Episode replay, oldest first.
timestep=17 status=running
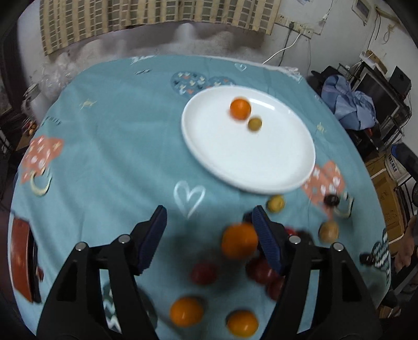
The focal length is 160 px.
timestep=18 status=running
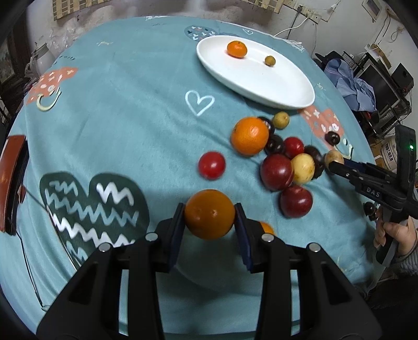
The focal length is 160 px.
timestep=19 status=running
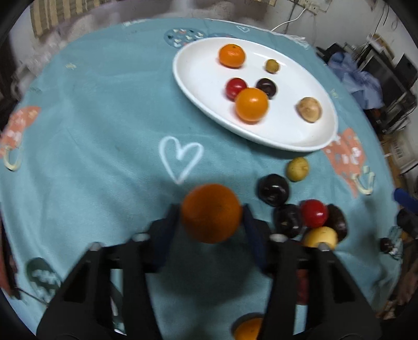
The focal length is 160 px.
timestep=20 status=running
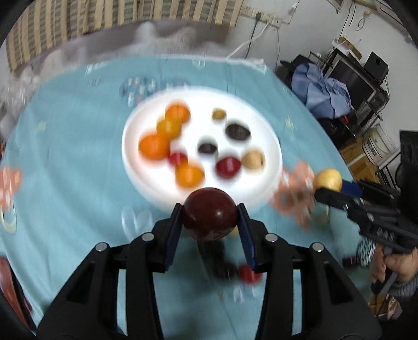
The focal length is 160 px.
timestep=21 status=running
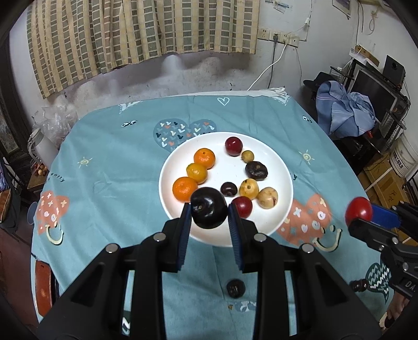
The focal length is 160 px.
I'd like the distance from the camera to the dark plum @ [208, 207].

About 11.4 cm

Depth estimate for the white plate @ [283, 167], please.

About 31.3 cm

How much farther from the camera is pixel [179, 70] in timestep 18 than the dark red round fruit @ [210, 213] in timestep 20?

13.9 cm

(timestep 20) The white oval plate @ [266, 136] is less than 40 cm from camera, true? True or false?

True

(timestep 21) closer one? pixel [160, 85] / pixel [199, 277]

Pixel [199, 277]

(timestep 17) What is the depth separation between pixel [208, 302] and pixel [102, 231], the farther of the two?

About 2.4 cm

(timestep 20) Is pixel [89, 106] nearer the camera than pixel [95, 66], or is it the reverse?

Pixel [89, 106]

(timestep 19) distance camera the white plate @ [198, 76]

About 20.0 cm

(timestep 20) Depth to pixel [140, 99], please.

About 30.0 cm

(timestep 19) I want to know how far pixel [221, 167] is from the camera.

About 15.6 cm

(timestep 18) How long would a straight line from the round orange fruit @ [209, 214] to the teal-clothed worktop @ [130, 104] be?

About 18.1 cm

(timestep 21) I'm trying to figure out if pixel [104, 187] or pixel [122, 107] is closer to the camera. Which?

Pixel [104, 187]

